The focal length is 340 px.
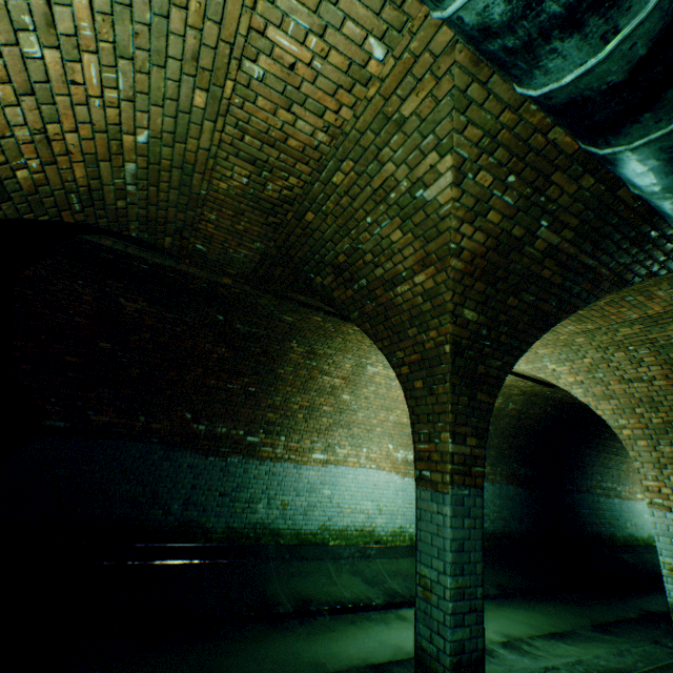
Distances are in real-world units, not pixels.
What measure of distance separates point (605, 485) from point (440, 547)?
1433 cm

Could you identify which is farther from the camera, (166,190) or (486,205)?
(166,190)

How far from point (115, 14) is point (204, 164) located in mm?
1223

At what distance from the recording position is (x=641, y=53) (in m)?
1.17

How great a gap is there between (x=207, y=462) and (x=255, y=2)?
6.83 metres

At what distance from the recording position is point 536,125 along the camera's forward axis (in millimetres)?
2340

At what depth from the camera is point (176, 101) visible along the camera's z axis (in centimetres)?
246

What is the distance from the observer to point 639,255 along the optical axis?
10.9 ft

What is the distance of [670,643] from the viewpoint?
4.95 meters

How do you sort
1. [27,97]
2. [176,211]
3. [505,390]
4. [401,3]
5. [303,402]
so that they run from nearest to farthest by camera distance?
[401,3], [27,97], [176,211], [303,402], [505,390]

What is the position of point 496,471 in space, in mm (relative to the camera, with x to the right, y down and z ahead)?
(4978, 4194, 10445)

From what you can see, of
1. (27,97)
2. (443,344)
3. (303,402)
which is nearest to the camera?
(27,97)

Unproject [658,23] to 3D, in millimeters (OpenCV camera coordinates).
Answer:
(1058, -1027, 1104)

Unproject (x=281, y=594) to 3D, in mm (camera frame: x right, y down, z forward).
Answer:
(-965, 4513, 5883)

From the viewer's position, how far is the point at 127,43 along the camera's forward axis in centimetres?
203

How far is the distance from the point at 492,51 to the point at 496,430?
35.6 ft

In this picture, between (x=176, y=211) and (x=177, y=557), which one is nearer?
(x=176, y=211)

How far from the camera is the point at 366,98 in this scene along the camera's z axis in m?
2.37

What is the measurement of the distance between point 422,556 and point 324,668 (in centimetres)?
251

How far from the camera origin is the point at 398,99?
231 centimetres

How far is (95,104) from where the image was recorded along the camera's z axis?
2.31 meters

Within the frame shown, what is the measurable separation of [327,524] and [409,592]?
6.81ft
